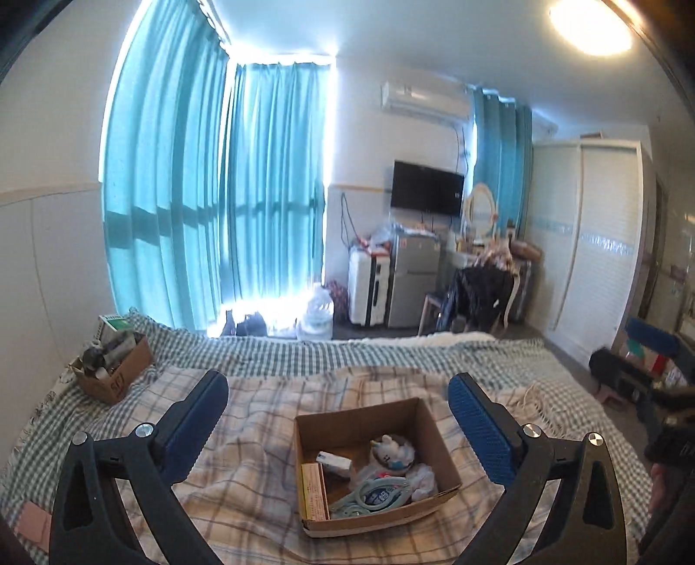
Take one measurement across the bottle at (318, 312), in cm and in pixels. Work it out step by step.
True span: about 21.4 cm
Edge pixels: (303, 311), (333, 313)
Apparent span = sqrt((333 - 303)^2 + (313 - 311)^2) = 30 px
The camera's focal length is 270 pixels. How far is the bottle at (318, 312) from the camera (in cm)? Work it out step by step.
Distance = focal length * true span / apparent span = 270 * 21.4 / 30 = 192.6 cm
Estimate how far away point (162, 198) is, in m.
1.087
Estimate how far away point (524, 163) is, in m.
2.109
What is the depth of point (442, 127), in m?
2.041
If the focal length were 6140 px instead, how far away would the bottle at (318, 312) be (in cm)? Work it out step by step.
Distance = focal length * true span / apparent span = 6140 * 21.4 / 30 = 4379.9 cm
